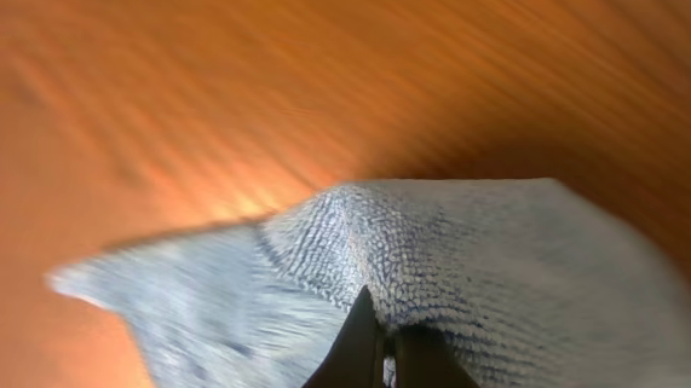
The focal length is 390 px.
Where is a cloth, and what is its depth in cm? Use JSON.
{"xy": [490, 260], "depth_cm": 16.1}
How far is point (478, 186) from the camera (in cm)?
17.4
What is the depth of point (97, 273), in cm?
21.6
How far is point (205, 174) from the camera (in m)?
0.204
